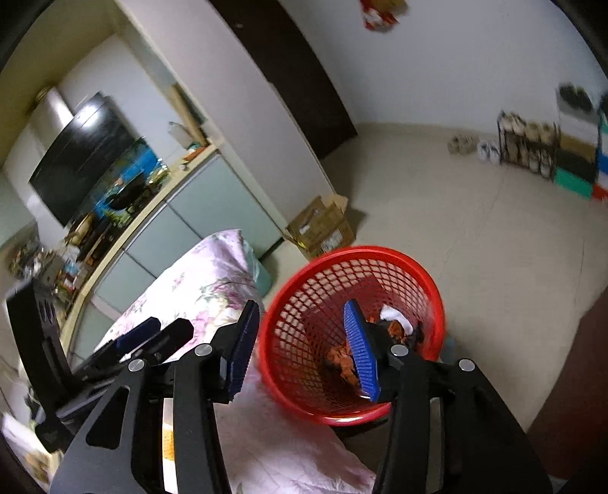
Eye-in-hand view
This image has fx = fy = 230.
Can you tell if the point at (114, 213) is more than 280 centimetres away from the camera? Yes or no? No
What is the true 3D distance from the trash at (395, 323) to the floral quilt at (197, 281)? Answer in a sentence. It comes to 33.9 centimetres.
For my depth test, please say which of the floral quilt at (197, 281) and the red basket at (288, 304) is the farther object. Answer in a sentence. That's the floral quilt.
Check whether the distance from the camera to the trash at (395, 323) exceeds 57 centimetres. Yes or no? No
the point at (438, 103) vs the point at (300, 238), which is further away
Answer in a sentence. The farther one is the point at (438, 103).
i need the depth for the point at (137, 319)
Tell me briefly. About 43.2 centimetres.
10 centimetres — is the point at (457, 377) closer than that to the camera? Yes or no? Yes
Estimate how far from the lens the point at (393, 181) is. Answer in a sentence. It's roughly 140.9 centimetres from the lens.
